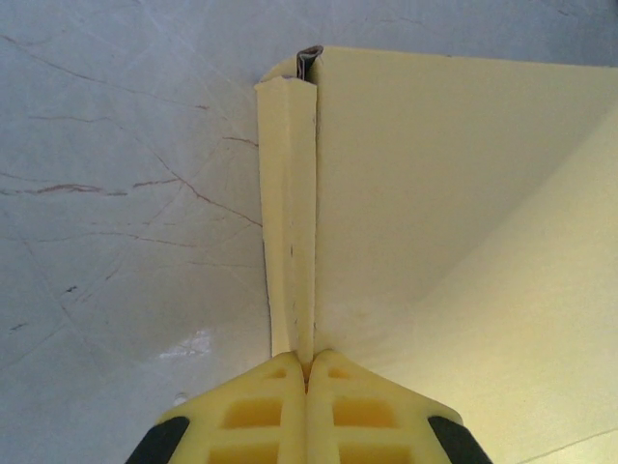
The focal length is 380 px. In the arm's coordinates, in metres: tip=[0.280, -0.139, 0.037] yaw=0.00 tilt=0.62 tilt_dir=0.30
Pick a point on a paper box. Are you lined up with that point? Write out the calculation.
Paper box: pixel (435, 193)
Spot straight below the gripper: (259, 334)
Error right in the image ≈ 0.036 m
Error up in the image ≈ 0.042 m
Image right, in the arm's axes = (cos(yaw), sin(yaw)) = (cos(0.00), sin(0.00)) = (1.000, 0.000)
Image up, in the arm's axes = (-sin(yaw), cos(yaw)) = (0.000, 1.000)
Move = error right × image right + error up × image up = 0.036 × (1.000, 0.000) + 0.042 × (0.000, 1.000) = (0.036, 0.042) m
New position = tip + move = (0.280, -0.139) + (0.036, 0.042) = (0.316, -0.097) m
Distance to move = √(0.036² + 0.042²) = 0.055 m
Lined up (within 0.02 m)? 0.055 ≥ 0.02, so no
